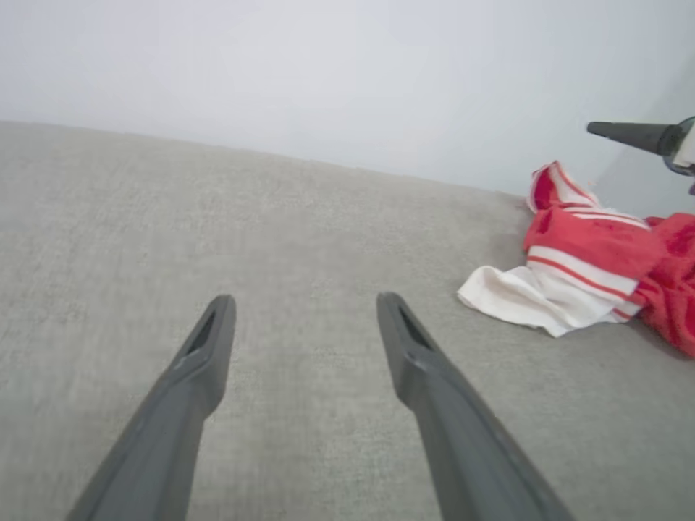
The spot at <574, 325>: less than 4.1 inches from camera?
No.
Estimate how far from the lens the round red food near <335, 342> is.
I can't spot any round red food.
The spot at <615, 366> is how far from the spot at <612, 279>?
Approx. 2 inches.
